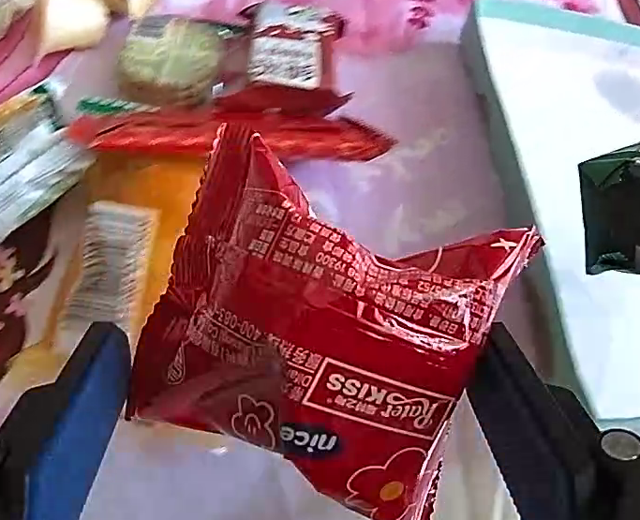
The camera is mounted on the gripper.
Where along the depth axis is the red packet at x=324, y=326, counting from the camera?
3.8 inches.
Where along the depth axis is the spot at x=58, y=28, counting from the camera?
9.7 inches.
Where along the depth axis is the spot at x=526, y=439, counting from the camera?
3.3 inches.
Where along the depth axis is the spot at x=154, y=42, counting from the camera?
10.0 inches.
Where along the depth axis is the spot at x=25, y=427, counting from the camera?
3.0 inches.
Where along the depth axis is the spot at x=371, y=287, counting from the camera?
3.9 inches.
